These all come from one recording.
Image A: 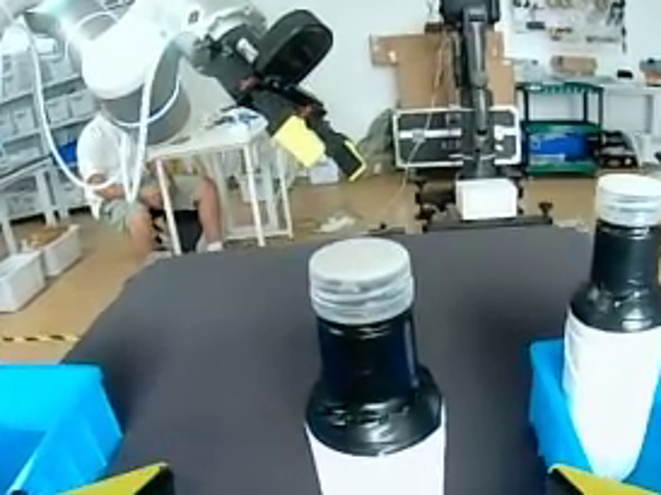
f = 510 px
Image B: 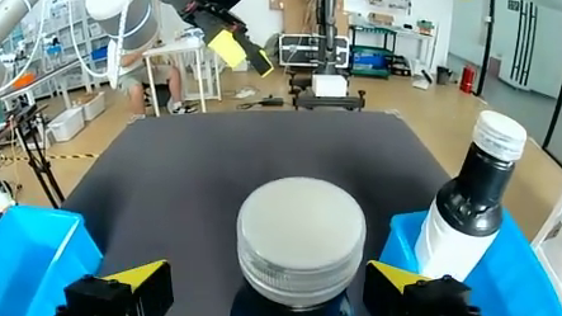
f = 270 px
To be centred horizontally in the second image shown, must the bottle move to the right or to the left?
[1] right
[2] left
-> [2]
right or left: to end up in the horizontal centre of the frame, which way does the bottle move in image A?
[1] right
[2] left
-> [2]
